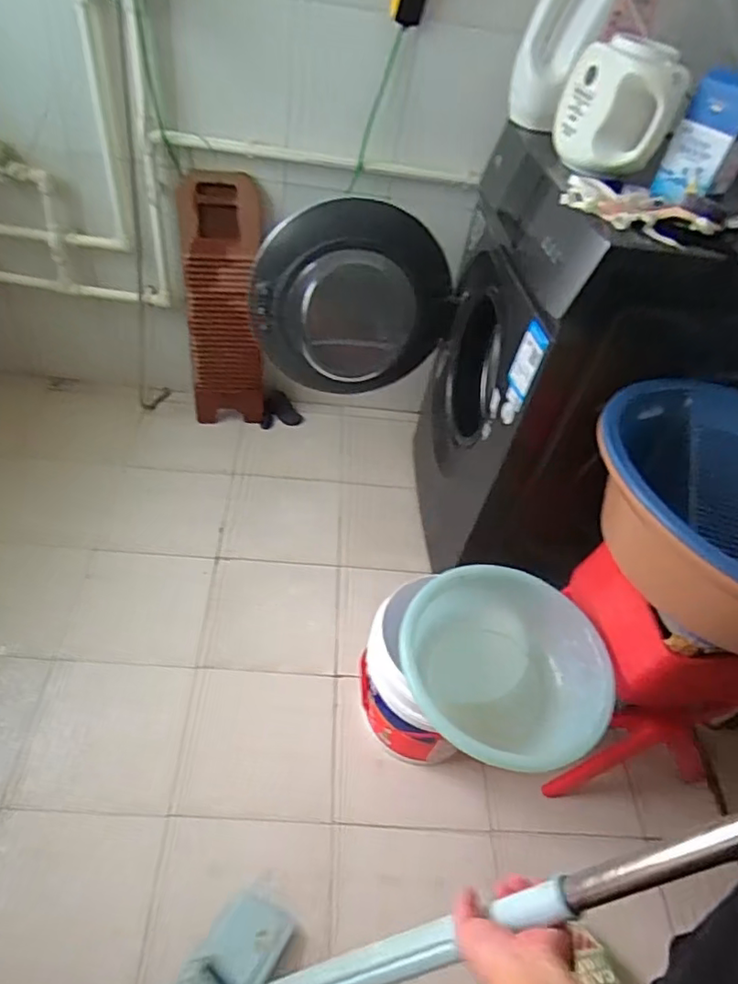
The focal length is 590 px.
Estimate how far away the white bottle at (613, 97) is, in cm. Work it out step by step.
Endpoints: (647, 39), (596, 177)
Actual size ~ 22.6 cm
Size in the image = sqrt((647 - 596)**2 + (177 - 39)**2) = 147 px
Distance = focal length * actual size / size in the image = 590 * 22.6 / 147 = 90.7 cm
